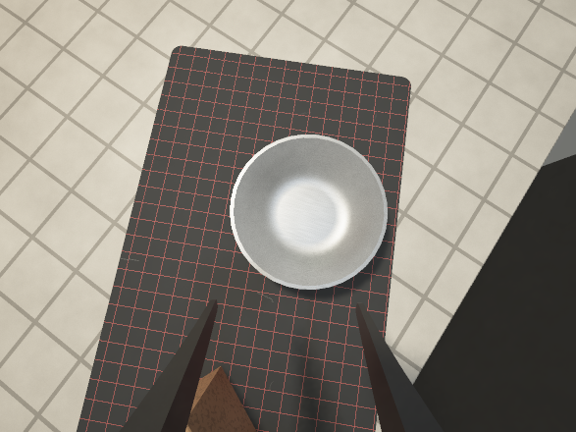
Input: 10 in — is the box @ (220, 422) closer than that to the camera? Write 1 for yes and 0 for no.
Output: 1
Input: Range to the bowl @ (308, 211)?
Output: 9.6 in
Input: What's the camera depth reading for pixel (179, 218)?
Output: 9.7 in
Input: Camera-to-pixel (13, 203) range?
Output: 10.0 in
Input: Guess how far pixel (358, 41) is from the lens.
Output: 11.0 in
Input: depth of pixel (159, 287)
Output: 9.3 in
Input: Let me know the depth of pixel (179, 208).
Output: 9.8 in
